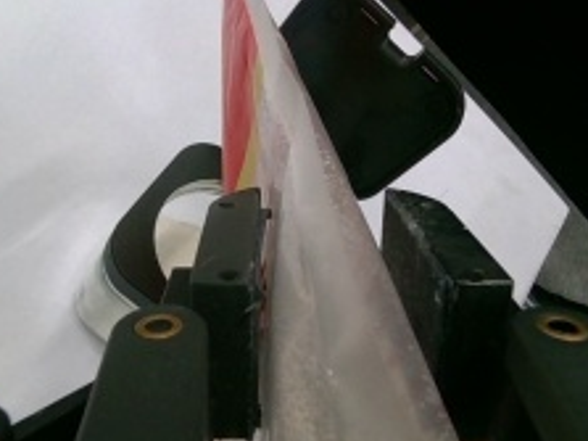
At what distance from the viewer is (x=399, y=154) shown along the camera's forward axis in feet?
0.733

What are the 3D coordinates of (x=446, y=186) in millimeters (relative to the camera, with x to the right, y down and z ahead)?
(109, -25, 418)

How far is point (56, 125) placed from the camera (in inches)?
11.57

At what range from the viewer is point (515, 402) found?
0.251ft

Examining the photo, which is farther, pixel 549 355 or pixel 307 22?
pixel 307 22

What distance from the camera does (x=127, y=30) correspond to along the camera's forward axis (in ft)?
1.103

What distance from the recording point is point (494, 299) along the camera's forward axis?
3.18 inches

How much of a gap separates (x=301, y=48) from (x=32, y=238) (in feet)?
0.515

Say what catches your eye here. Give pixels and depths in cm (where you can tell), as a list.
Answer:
- jar (148, 252): 20.6 cm
- puffy bag (328, 349)

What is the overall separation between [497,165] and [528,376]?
40.9cm

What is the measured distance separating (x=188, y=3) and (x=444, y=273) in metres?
0.330

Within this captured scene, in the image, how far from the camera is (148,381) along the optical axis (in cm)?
6.3

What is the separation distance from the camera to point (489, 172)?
1.463 feet

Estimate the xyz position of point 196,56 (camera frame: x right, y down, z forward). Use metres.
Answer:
(-0.061, -0.101, 0.354)

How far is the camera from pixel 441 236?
9.3 centimetres

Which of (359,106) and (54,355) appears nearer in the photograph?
(359,106)

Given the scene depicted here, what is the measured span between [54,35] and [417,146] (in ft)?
0.706
